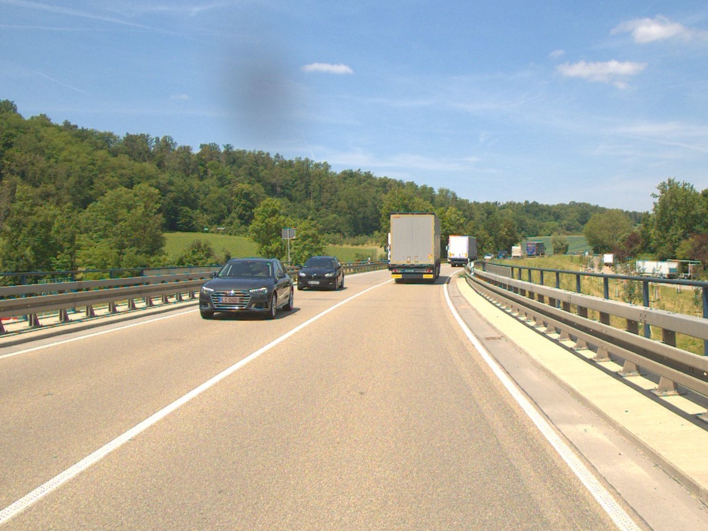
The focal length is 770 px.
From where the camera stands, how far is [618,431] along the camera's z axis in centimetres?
687

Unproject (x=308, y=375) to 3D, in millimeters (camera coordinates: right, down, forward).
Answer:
(-596, 1388, 10282)

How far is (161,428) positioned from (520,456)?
128 inches

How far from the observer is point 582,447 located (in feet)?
20.6

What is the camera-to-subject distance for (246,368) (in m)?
10.8

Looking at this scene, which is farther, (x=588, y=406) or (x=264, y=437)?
(x=588, y=406)

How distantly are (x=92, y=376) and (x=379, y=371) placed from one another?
3737 millimetres

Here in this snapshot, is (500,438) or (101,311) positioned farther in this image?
(101,311)

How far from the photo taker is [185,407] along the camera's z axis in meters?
8.17

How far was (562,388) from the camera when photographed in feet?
29.9

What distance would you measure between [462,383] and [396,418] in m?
2.35

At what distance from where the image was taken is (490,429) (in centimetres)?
694

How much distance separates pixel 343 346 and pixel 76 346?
14.9ft

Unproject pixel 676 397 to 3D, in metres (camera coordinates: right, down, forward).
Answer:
(3.28, 1.28, 7.69)

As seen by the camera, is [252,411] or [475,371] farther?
[475,371]

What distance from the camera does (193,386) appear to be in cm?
928

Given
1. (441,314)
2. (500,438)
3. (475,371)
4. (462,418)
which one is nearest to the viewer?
(500,438)

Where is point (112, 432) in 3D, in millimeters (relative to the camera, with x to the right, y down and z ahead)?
(-2095, 1385, 6889)

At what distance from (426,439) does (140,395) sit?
3.78 m

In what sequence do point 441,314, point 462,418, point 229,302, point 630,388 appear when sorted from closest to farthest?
point 462,418 → point 630,388 → point 229,302 → point 441,314

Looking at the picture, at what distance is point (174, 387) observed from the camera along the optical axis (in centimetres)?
928

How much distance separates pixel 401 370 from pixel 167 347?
15.2ft

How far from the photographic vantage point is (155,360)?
463 inches
